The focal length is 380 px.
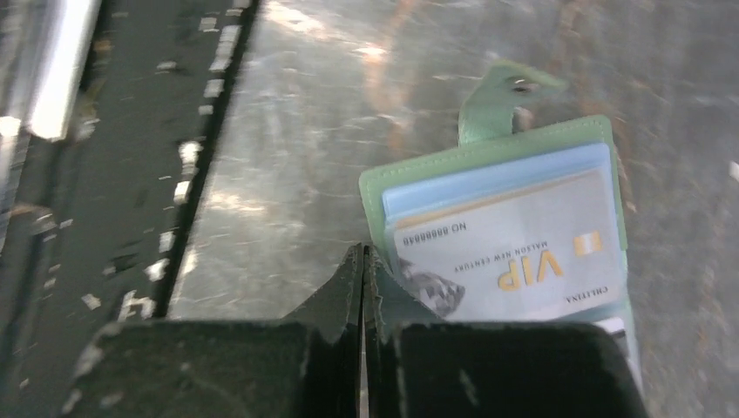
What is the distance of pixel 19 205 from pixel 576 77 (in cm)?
22.1

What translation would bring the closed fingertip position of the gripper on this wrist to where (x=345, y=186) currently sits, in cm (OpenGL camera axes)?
(-0.7, 2.6, -0.1)

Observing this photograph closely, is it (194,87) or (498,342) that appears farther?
(194,87)

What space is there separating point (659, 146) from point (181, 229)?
200 millimetres

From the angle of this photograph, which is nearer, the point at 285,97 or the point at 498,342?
the point at 498,342

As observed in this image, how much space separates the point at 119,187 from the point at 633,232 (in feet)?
0.698

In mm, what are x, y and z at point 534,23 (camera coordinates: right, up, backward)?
(65, 73, -146)

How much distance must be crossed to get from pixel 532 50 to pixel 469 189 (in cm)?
6.1

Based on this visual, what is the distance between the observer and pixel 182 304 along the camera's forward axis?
153 mm

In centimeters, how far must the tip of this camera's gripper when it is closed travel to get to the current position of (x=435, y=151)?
5.0

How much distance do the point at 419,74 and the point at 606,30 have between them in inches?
3.07

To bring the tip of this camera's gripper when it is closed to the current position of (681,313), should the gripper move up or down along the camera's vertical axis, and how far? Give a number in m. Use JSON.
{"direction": "down", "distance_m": 0.031}

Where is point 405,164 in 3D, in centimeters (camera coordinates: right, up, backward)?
(1.5, 1.8, -14.8)

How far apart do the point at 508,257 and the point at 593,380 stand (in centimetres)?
12.3

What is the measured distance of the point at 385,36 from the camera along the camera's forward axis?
14.3 cm

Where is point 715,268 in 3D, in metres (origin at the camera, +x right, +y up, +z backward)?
(0.158, -0.027, -0.170)

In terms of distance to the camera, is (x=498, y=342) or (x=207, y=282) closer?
(x=498, y=342)

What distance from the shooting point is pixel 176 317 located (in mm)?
153

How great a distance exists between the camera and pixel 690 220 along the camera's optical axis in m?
0.165

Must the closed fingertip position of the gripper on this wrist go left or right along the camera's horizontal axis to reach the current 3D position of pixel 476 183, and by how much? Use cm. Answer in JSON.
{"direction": "right", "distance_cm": 4.4}

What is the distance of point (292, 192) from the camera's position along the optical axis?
0.149 meters

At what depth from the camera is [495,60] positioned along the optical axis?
0.147 metres

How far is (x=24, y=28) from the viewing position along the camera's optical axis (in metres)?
0.130

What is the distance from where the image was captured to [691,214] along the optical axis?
16.4 centimetres

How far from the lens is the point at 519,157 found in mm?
147
